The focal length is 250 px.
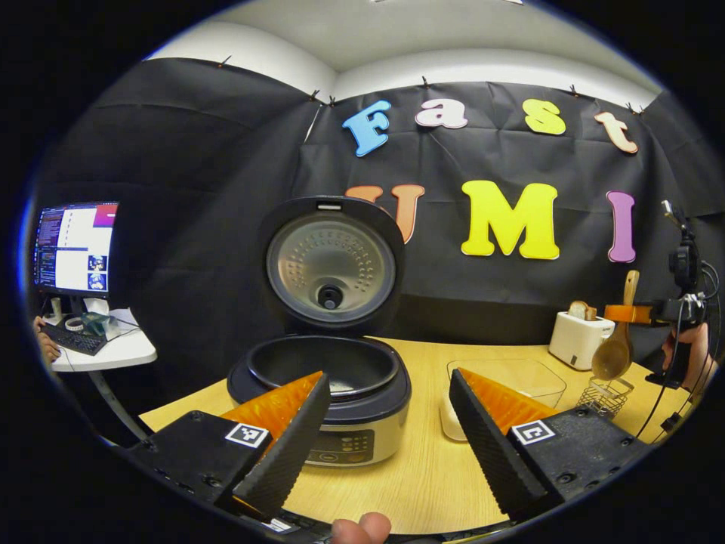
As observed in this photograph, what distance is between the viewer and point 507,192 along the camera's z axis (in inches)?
24.62

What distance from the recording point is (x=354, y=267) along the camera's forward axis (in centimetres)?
34.5

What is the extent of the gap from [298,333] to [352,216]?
0.232 m

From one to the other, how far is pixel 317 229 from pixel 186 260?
69.2 cm

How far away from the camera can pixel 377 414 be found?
0.175m

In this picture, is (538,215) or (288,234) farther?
(538,215)

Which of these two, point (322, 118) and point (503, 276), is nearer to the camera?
point (503, 276)

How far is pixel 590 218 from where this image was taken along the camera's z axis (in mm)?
482

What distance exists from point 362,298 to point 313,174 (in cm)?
83.7

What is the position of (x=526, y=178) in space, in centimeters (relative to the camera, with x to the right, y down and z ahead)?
(51.9, -35.2, 59.2)

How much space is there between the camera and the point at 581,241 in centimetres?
50.6

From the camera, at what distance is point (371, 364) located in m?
0.326

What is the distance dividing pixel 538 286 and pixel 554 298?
73 mm

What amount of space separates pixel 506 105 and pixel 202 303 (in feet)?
4.747

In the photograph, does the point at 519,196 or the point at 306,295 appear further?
the point at 519,196

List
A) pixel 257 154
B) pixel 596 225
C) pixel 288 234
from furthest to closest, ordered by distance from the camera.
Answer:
1. pixel 257 154
2. pixel 596 225
3. pixel 288 234

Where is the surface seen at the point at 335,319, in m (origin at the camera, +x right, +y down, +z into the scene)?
(-0.044, 0.085, 0.373)

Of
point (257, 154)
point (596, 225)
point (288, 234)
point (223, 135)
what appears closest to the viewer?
point (288, 234)

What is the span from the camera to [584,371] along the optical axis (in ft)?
1.178

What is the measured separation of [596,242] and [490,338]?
20.29 inches

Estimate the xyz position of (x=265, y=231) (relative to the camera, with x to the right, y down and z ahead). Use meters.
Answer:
(-0.132, -0.061, 0.302)

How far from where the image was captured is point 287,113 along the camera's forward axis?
879 millimetres

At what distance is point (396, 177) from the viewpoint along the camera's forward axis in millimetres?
834
